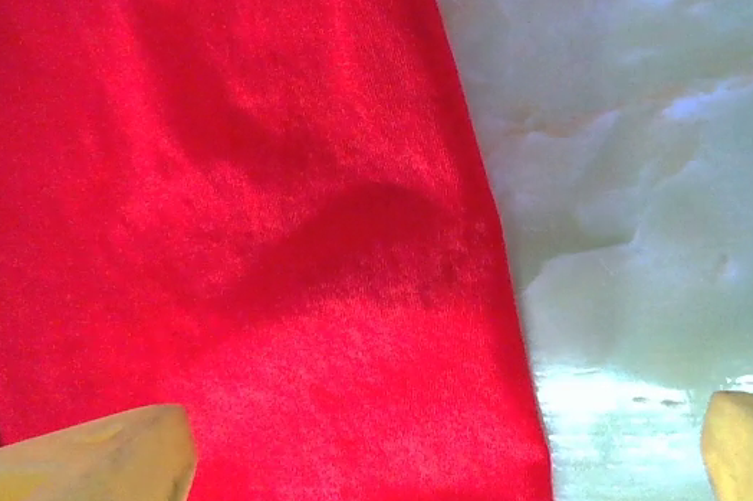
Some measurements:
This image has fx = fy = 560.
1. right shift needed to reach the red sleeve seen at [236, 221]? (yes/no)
no
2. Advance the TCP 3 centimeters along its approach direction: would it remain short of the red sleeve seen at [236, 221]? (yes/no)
yes
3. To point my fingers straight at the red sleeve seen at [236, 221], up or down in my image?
up
